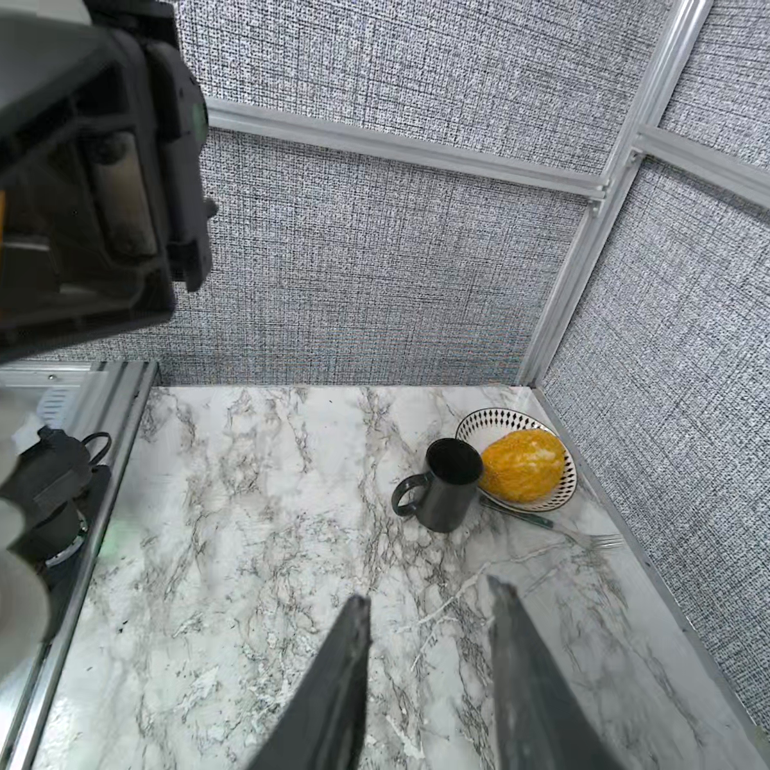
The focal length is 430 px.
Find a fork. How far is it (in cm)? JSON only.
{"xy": [590, 541], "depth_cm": 65.6}
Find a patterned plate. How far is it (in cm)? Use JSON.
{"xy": [487, 423], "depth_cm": 77.4}
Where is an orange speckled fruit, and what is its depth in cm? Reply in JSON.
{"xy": [526, 458], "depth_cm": 65.2}
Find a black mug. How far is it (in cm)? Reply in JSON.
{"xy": [453, 461], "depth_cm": 61.2}
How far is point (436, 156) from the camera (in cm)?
63.7
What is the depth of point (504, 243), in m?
0.78
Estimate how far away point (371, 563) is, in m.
0.55
